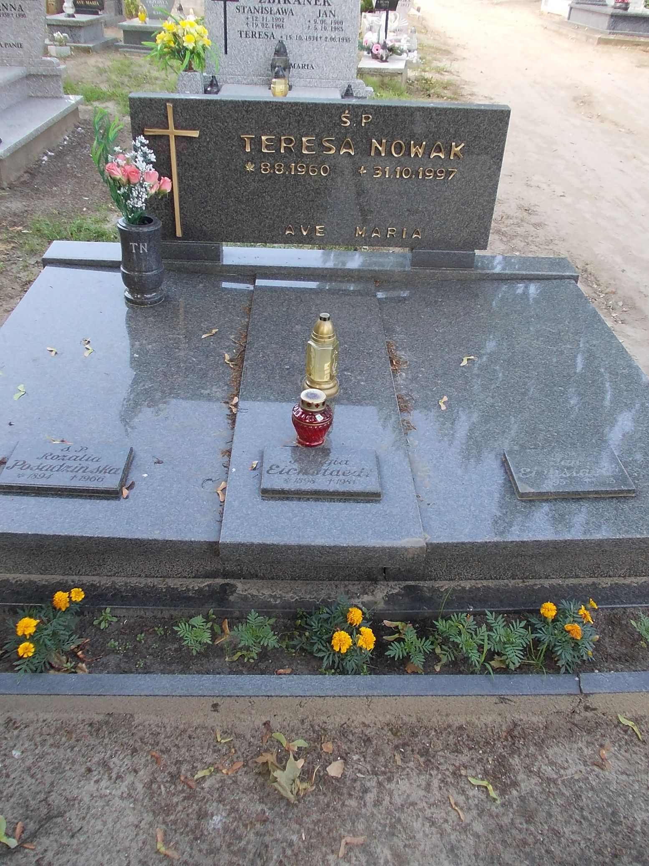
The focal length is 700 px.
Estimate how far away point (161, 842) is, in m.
1.266
